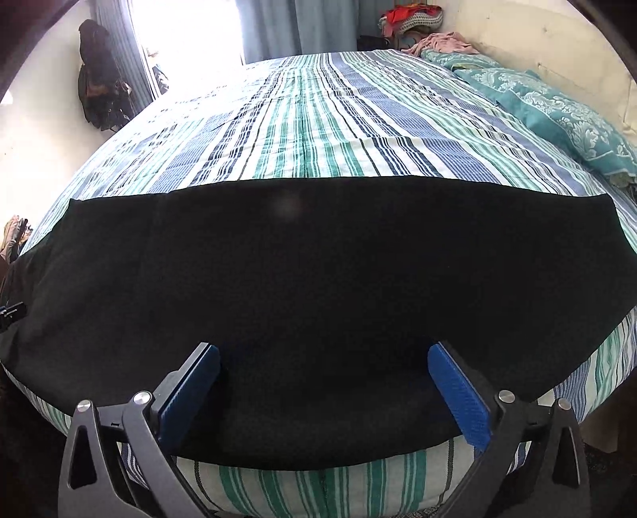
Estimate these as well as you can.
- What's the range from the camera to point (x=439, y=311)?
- 11.3 centimetres.
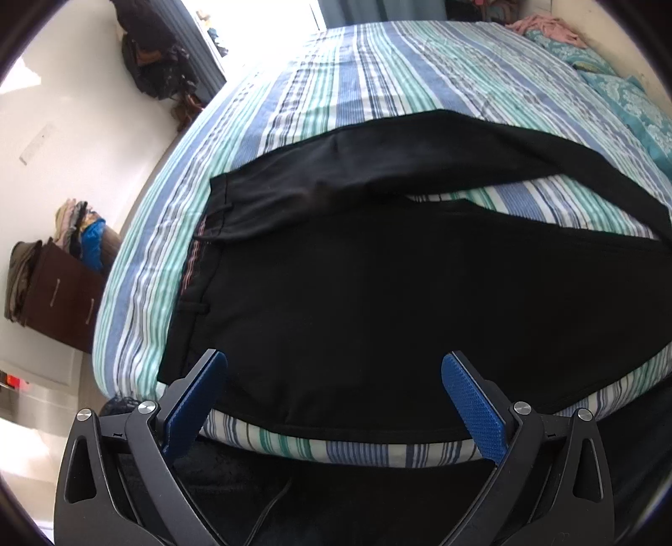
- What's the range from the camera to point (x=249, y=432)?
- 21.0 centimetres.
